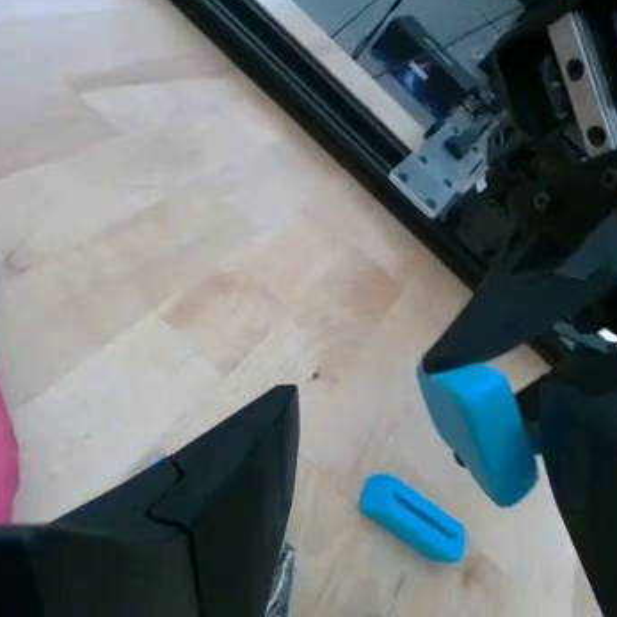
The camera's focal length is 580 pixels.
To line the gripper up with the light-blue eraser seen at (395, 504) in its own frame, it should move 0.6 centimeters right and 13.2 centimeters down.
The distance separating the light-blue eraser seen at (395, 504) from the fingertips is 18.7 centimeters.
